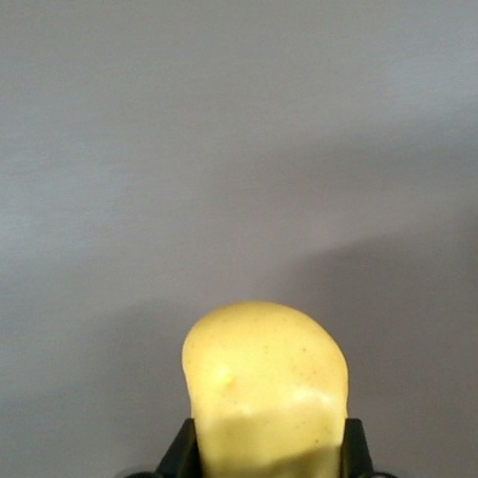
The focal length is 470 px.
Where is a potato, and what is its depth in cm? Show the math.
Position in the image: (265, 402)
Endpoints: (196, 436), (343, 436)
Span in pixels = 343 - 196 = 147 px
Actual span ~ 4.2 cm
Depth = focal length * actual span / span in pixels = 470 * 4.2 / 147 = 13.4 cm
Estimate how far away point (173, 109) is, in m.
0.23
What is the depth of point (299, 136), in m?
0.24
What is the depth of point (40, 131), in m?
0.22
